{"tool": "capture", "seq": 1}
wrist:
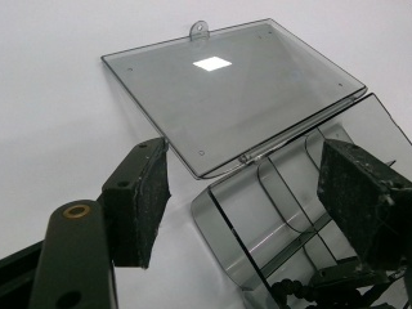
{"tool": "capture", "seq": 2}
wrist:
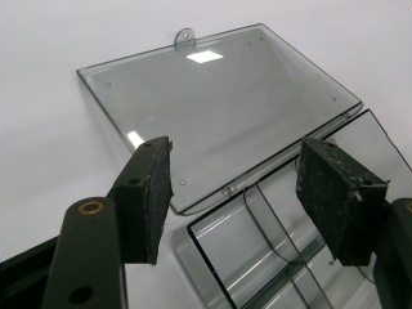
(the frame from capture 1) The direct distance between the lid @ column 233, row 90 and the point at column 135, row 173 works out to 17.9 cm.
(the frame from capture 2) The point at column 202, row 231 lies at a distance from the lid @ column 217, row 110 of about 9.6 cm.
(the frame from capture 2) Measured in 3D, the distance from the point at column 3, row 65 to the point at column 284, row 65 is 22.9 cm.
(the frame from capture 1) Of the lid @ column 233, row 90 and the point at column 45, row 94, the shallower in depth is the point at column 45, row 94.
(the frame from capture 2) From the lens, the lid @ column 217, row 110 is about 22.5 cm away.
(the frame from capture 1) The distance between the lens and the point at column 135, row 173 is 7.9 cm.
